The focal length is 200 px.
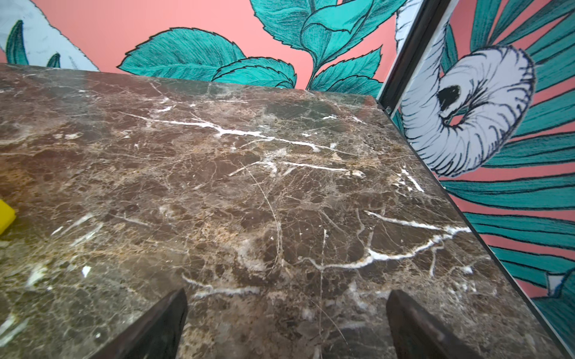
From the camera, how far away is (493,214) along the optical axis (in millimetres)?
261

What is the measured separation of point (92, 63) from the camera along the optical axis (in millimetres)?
359

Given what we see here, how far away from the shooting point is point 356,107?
0.37 m

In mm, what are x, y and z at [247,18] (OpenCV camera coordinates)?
(-64, -265, 344)

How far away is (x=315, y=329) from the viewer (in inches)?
5.65

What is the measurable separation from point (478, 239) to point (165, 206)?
31.9 centimetres

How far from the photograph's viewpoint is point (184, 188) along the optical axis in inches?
8.21

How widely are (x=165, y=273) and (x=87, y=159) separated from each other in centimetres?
16.4

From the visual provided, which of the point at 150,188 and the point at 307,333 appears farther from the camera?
the point at 150,188

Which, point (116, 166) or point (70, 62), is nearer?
point (116, 166)

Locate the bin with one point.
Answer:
[5,216]

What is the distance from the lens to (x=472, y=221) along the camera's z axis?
0.938ft

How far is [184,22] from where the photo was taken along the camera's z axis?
340mm

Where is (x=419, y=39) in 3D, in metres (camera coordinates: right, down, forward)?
(0.244, -0.245, 0.365)

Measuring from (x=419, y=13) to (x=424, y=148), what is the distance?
0.718ft

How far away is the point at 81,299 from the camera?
13.8 centimetres

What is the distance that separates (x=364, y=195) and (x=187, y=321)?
200mm

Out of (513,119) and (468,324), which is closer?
(468,324)
